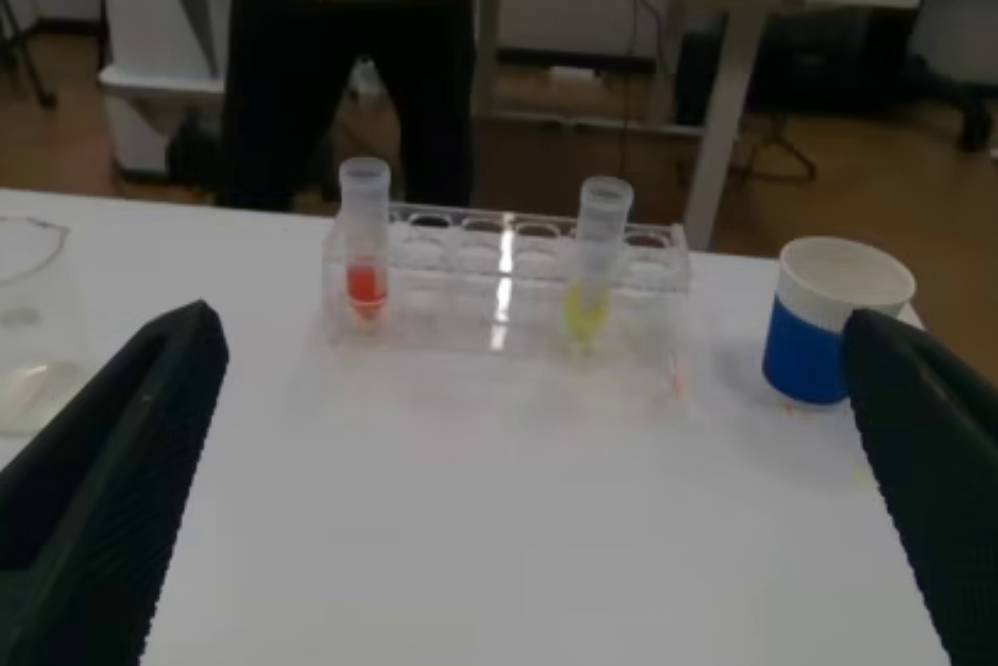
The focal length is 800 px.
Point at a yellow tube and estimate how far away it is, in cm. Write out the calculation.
Position in the image: (591, 274)
Opposite edges: (584, 350), (609, 177)
Span in the image = sqrt((609 - 584)^2 + (350 - 177)^2) = 175 px
Physical span: about 12.0 cm
Distance from the camera = focal length * physical span / span in the image = 800 * 12.0 / 175 = 54.9 cm
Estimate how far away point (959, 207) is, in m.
2.446
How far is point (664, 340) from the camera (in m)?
0.550
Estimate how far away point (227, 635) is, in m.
0.374
